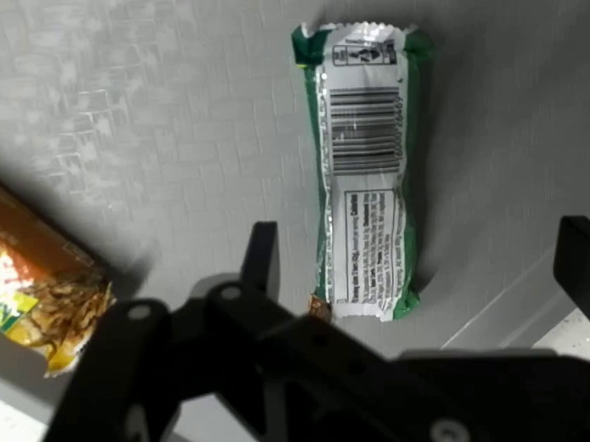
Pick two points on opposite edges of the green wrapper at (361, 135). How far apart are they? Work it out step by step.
Real span: about 11.8 cm
Edge pixels: (361, 23), (361, 314)
Apparent span = 314 - 23 = 291 px
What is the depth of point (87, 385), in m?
0.086
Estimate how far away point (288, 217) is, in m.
0.228
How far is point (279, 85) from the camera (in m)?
0.207
